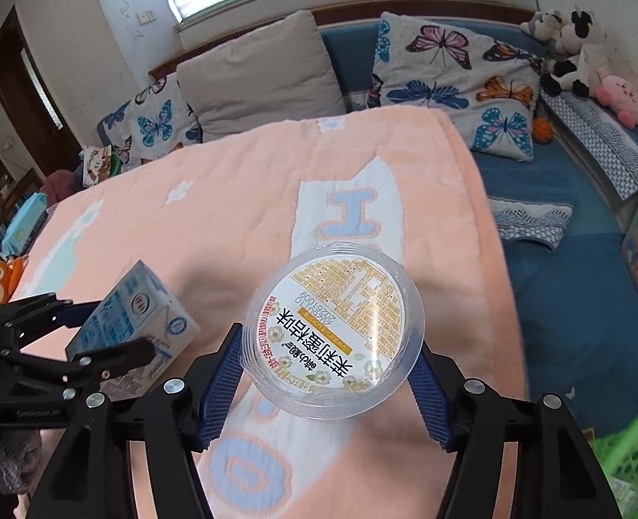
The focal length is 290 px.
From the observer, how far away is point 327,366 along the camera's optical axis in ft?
0.307

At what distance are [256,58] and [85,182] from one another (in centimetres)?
116.1

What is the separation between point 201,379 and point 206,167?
34.2 cm

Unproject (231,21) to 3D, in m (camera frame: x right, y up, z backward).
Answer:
(-0.540, 1.441, -1.247)

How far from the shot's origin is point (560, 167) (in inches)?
23.74

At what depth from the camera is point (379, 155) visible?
0.283 metres

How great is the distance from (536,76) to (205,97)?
1.218 meters

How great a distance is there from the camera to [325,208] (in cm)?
25.4

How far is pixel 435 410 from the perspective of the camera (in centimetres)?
7.6

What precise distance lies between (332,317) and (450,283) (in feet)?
0.369

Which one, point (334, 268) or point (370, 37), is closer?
point (334, 268)

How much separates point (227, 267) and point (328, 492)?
7.41 inches

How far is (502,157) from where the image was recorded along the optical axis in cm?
67.5

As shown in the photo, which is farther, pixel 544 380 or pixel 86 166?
pixel 86 166

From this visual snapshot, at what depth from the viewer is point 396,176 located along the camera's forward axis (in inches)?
10.13

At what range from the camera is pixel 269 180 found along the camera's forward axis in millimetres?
299

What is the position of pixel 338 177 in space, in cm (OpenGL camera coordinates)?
(1.9, 8.0, -27.6)

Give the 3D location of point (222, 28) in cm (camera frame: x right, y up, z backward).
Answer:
(-61.0, 142.6, -128.0)

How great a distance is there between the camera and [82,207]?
450 mm

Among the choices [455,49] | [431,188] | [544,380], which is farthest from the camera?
[455,49]

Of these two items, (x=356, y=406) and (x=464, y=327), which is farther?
(x=464, y=327)

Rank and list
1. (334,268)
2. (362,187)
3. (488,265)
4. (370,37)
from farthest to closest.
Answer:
(370,37) > (362,187) > (488,265) > (334,268)

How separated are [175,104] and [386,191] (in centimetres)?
114.3
